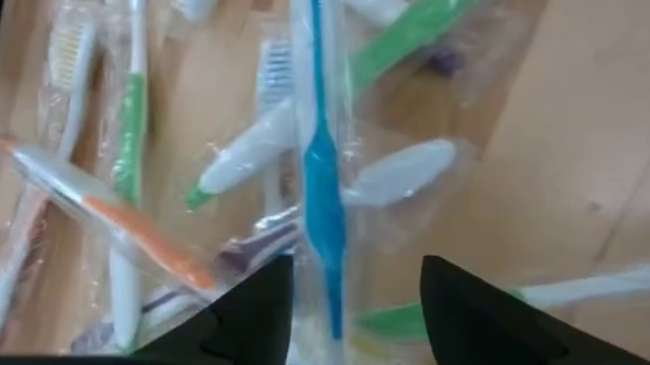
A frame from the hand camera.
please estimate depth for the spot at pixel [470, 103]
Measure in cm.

The camera sees the spot at pixel [470, 103] at a depth of 13.5 cm.

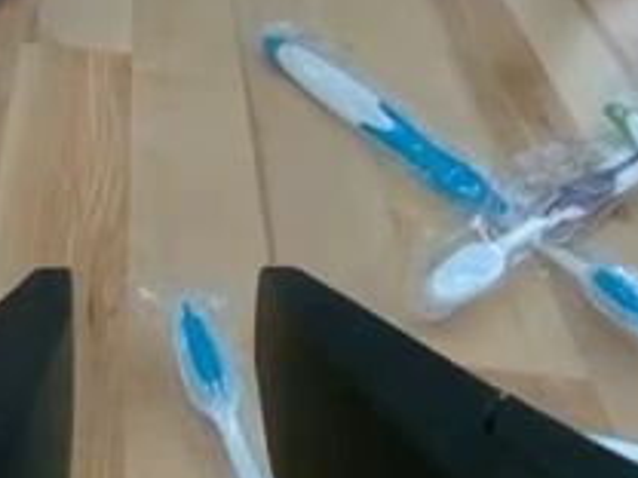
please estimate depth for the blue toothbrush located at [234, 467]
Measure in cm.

The camera sees the blue toothbrush located at [234, 467] at a depth of 25.5 cm.

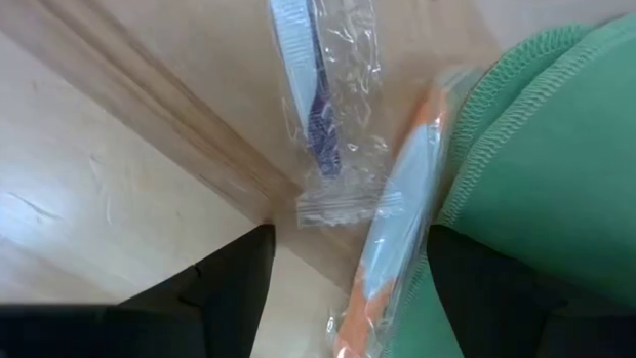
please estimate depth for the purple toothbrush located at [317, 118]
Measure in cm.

The camera sees the purple toothbrush located at [317, 118] at a depth of 8.9 cm.

